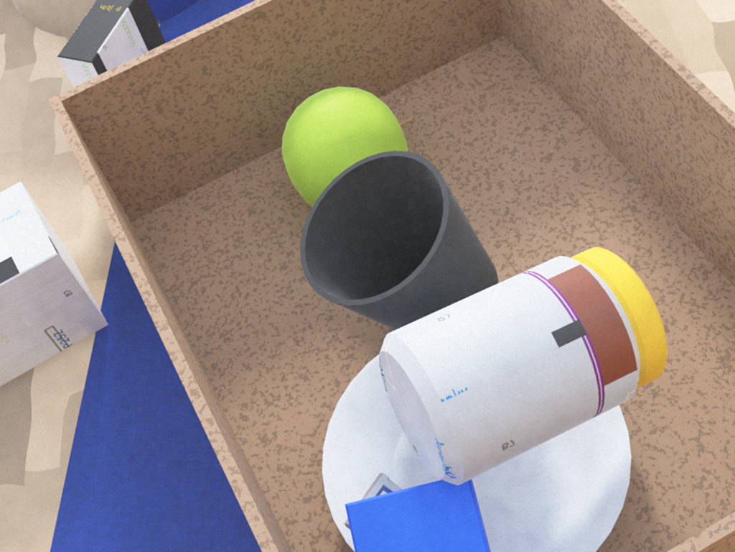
Give me the depth of the cup located at (391, 241). Answer in inches. Leave out the unit.
23.7
Hey, which is nearer the camera, the spot at pixel (523, 138) or the jar located at (522, 362)?
jar located at (522, 362)
Report the depth value at the spot at pixel (651, 374). Answer in inches. Leave out the unit.
19.5
